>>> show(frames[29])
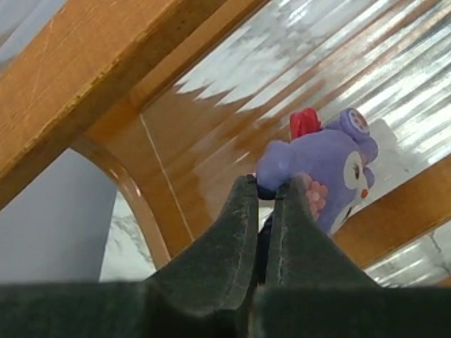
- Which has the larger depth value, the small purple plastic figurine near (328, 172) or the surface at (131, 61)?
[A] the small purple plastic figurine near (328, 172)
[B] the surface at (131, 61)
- [A] the small purple plastic figurine near (328, 172)
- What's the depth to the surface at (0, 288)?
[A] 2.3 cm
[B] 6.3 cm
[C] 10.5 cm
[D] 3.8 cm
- [D] 3.8 cm
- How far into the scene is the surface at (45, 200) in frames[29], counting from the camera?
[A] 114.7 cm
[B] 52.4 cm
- [B] 52.4 cm
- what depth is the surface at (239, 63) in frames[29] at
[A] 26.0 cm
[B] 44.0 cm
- [B] 44.0 cm
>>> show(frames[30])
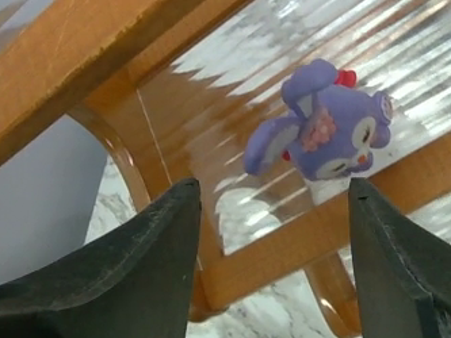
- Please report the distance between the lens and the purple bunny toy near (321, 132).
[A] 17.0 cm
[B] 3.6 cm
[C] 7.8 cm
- [A] 17.0 cm
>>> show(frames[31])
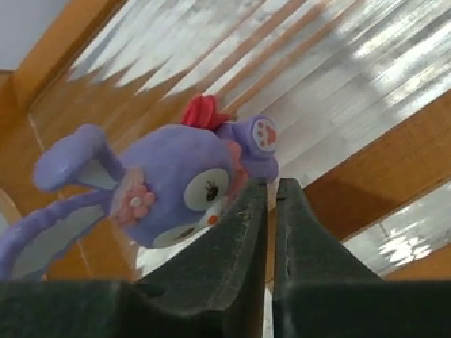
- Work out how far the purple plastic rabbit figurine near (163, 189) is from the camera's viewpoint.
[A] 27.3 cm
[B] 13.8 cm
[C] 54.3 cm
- [B] 13.8 cm
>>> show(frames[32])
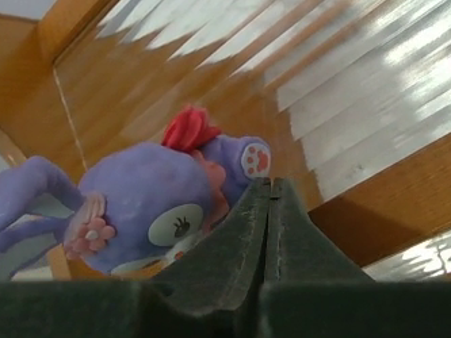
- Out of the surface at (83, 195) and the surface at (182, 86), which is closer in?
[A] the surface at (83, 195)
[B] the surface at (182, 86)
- [A] the surface at (83, 195)
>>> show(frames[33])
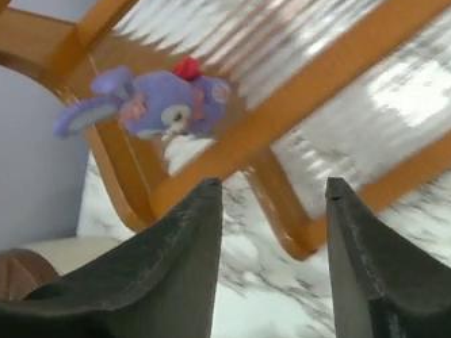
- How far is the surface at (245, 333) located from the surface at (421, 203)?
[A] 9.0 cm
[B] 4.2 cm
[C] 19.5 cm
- [C] 19.5 cm
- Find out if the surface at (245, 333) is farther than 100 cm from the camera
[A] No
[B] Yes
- [A] No
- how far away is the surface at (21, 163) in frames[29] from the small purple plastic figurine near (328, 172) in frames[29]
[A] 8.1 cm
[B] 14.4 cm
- [A] 8.1 cm
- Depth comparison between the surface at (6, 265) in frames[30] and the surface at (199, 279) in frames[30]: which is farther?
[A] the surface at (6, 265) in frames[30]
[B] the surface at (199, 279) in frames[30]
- [A] the surface at (6, 265) in frames[30]
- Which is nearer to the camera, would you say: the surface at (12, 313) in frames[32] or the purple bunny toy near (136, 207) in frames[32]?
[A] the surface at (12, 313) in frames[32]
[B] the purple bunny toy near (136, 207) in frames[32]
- [A] the surface at (12, 313) in frames[32]
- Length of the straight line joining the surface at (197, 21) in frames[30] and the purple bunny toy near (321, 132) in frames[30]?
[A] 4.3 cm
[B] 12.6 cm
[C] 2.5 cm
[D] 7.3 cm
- [B] 12.6 cm
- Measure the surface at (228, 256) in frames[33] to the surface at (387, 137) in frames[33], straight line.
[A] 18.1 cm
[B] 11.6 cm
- [A] 18.1 cm
